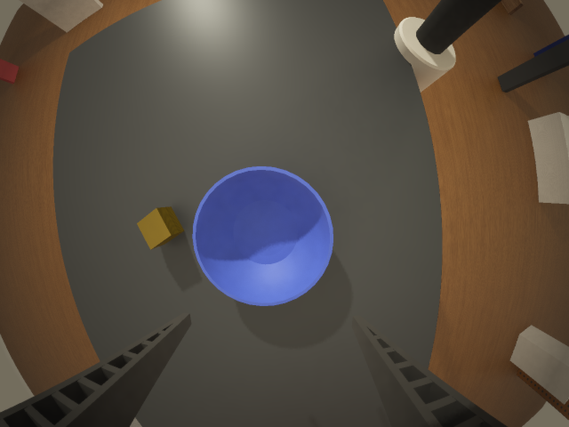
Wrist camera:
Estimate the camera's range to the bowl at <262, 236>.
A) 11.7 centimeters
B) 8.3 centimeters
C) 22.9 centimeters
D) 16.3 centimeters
C) 22.9 centimeters

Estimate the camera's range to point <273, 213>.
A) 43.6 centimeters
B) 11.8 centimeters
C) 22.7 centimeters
C) 22.7 centimeters

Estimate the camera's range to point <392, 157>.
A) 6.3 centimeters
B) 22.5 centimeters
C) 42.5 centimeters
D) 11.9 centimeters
B) 22.5 centimeters

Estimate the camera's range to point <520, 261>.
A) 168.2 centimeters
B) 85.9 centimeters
B) 85.9 centimeters

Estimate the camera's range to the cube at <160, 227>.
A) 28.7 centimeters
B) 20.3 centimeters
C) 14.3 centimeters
B) 20.3 centimeters

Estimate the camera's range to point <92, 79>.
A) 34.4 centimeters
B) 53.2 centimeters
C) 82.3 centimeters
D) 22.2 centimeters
D) 22.2 centimeters

